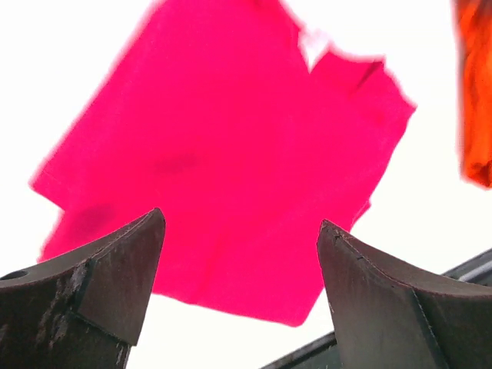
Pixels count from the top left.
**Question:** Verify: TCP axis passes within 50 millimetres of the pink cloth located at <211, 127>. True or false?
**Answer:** true

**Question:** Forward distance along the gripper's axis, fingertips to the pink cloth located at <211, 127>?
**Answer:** 3.7 inches

